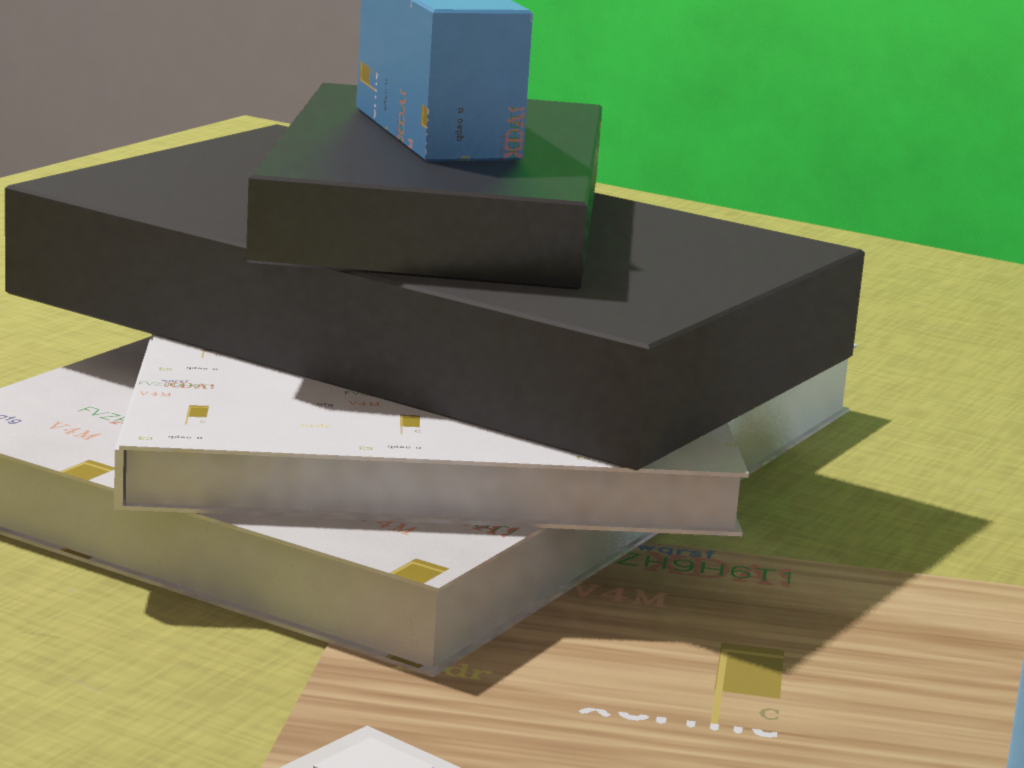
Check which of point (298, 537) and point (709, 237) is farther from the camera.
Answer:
Point (709, 237).
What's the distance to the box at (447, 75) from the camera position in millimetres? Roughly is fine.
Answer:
572 mm, roughly.
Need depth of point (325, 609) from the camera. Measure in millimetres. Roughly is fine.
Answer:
Looks like 517 mm.
